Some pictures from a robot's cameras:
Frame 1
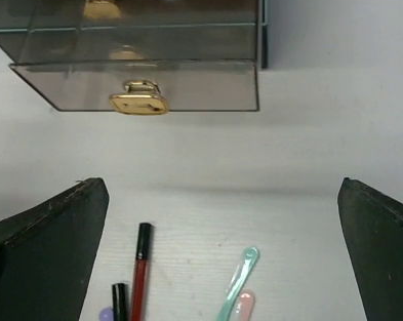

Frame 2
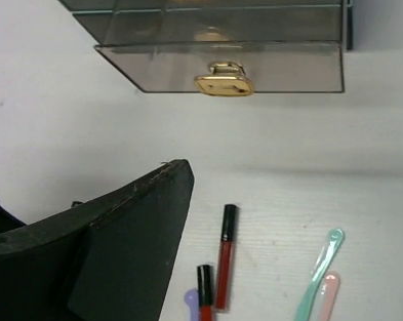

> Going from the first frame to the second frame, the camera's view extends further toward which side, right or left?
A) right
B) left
B
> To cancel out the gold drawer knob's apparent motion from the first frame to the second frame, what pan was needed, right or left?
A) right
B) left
A
